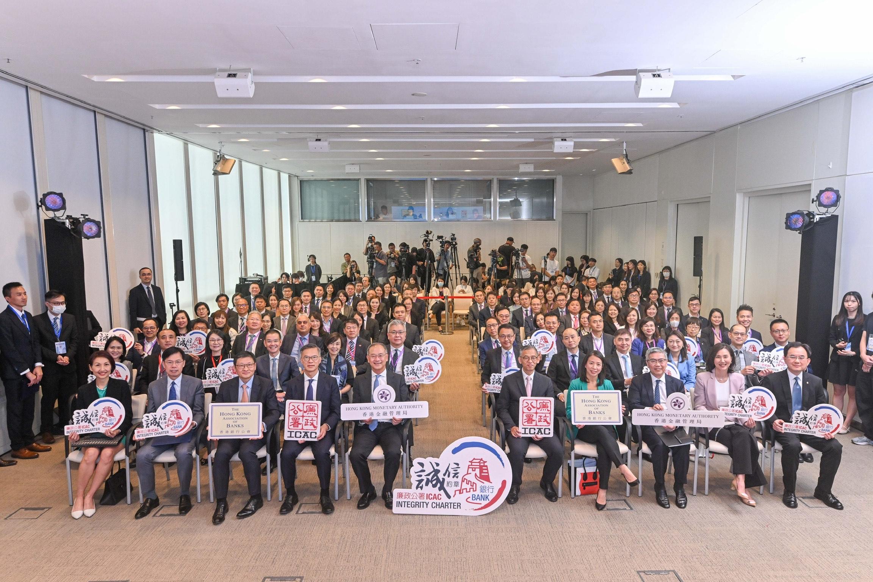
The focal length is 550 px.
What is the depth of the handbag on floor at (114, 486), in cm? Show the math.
Endpoints: (120, 467), (111, 505)
True span ≈ 31.6 cm
Span in the image = √((120 - 111)² + (505 - 467)²) = 39 px
Depth = focal length · true span / span in the image = 550 · 31.6 / 39 = 445.6 cm
